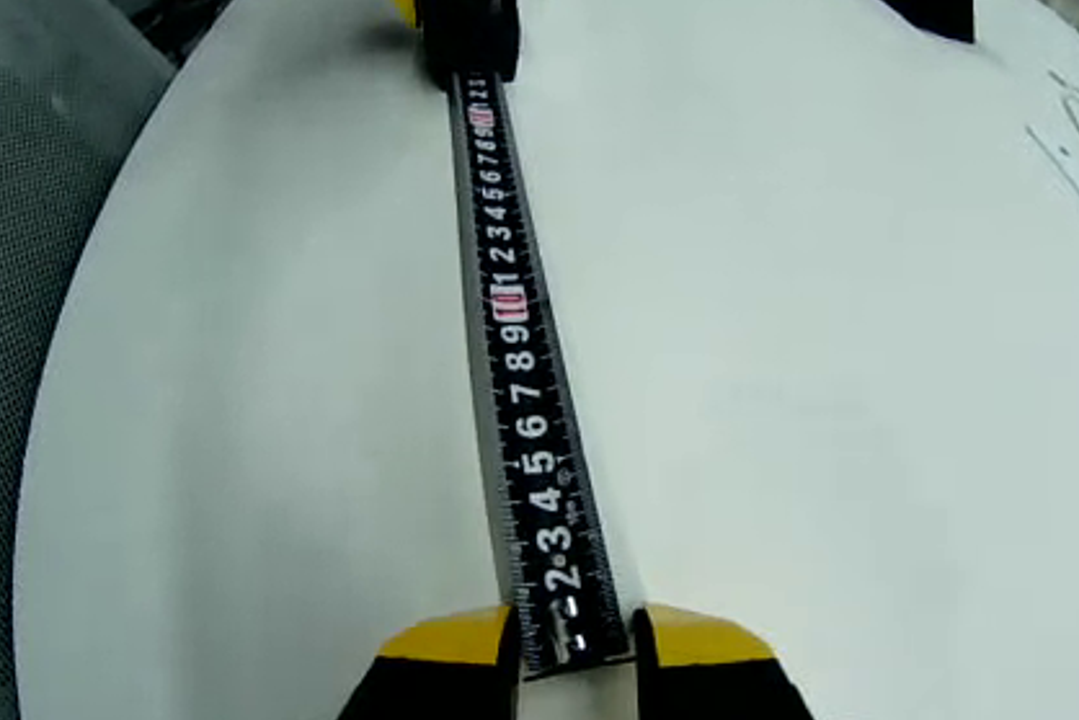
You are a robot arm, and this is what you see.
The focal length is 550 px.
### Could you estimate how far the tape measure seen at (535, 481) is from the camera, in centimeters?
14 cm

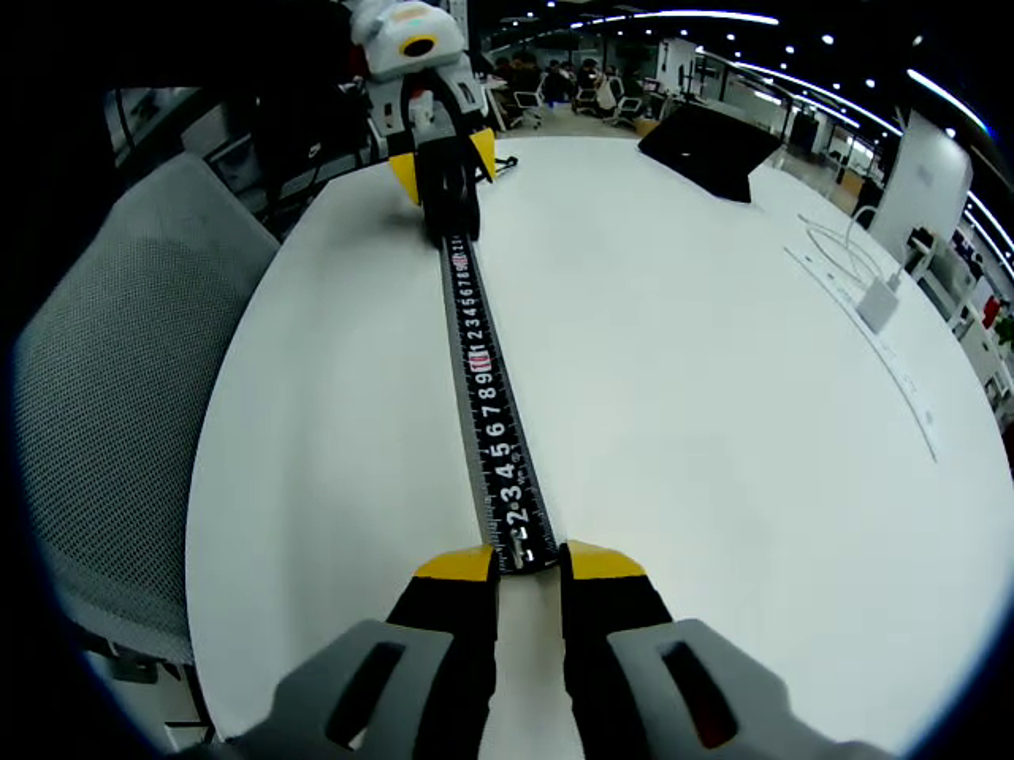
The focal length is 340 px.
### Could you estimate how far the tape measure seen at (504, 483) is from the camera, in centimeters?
13 cm

